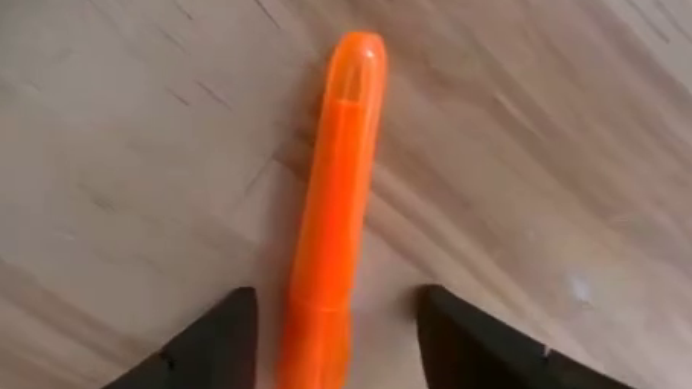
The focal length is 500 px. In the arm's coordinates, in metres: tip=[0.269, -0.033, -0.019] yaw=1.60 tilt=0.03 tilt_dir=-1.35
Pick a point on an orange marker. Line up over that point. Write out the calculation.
Orange marker: at (329, 237)
Spot straight below the gripper: (343, 304)
Gap right in the image ≈ -0.004 m
Gap up in the image ≈ 0.021 m
Image right, in the arm's axes = (cos(yaw), sin(yaw)) = (cos(1.60), sin(1.60)) = (-0.029, 1.000)
Image up, in the arm's axes = (-sin(yaw), cos(yaw)) = (-1.000, -0.029)
Move = gap right × image right + gap up × image up = -0.004 × (-0.029, 1.000) + 0.021 × (-1.000, -0.029) = (-0.021, -0.005) m
Target = tip + move = (0.269, -0.033) + (-0.021, -0.005) = (0.248, -0.038) m
Distance to move = √((-0.021)² + (-0.005)²) = 0.022 m
Lined up before moving (within 0.02 m)? 0.022 ≥ 0.02, so no
